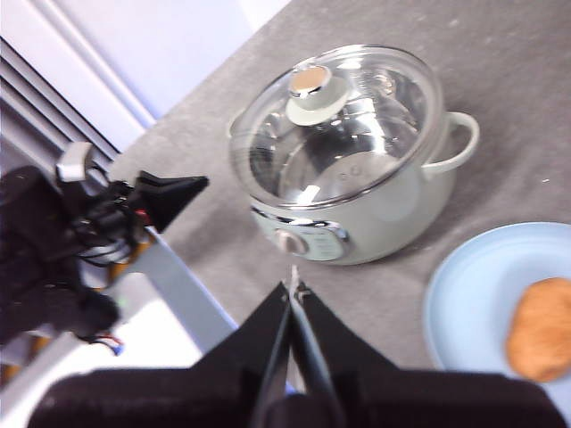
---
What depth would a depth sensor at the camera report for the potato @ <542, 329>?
12.7 in
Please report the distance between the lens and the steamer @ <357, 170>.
21.3 in
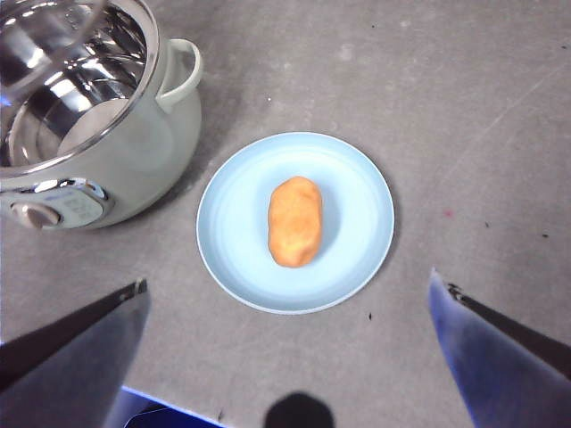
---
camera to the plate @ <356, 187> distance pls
16.8 in
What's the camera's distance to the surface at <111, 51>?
17.7 in
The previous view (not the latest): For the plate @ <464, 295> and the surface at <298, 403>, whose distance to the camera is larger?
The plate @ <464, 295>
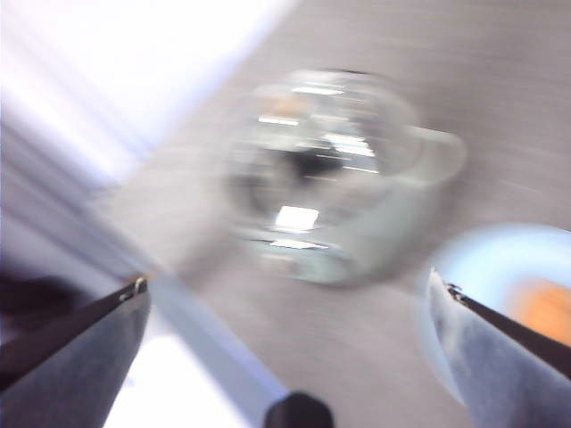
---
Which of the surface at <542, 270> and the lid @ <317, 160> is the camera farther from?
The lid @ <317, 160>
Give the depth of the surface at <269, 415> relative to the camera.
17.0 in
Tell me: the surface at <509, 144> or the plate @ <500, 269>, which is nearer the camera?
The plate @ <500, 269>
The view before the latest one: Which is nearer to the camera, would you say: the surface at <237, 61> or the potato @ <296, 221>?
The potato @ <296, 221>
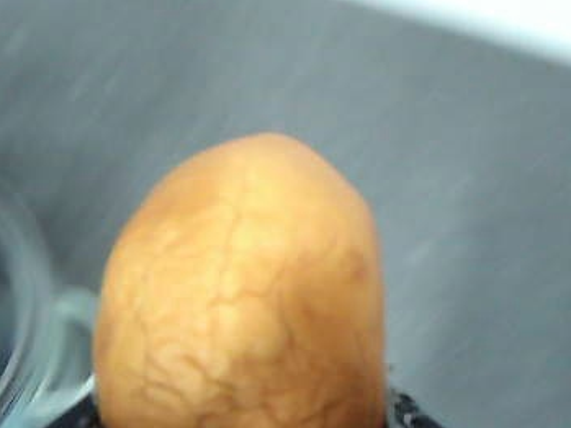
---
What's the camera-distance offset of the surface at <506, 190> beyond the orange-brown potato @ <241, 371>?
21.7 in
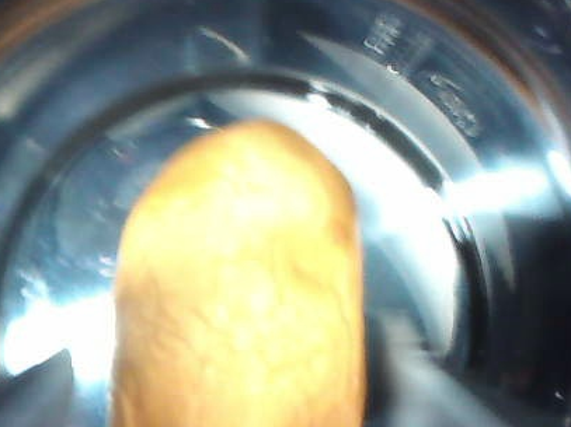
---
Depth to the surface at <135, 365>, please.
4.1 in
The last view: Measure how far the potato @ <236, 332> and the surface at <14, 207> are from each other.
4.2 in
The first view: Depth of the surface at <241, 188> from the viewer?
17.2 in
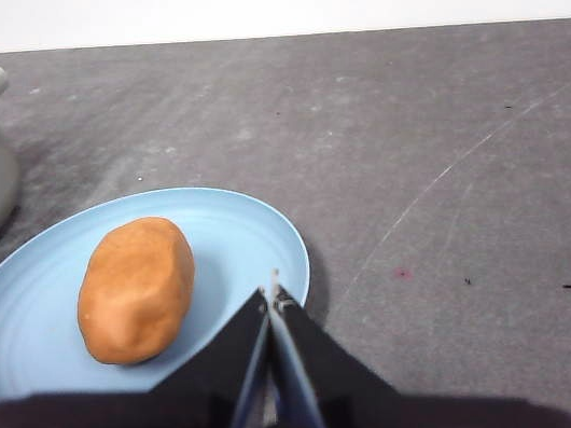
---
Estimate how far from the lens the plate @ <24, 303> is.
11.8 in
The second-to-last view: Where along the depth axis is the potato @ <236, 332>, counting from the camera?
4.0 in
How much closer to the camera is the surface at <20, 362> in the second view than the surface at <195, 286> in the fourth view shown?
1.1 in
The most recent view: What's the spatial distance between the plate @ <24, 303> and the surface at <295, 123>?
11.8 in
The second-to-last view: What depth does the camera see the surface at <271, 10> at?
6.5 in
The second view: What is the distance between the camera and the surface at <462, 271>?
15.2 in
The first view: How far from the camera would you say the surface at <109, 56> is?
53.3 in
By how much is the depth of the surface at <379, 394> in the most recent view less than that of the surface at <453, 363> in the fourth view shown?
19.1 in
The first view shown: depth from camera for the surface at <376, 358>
3.3 in
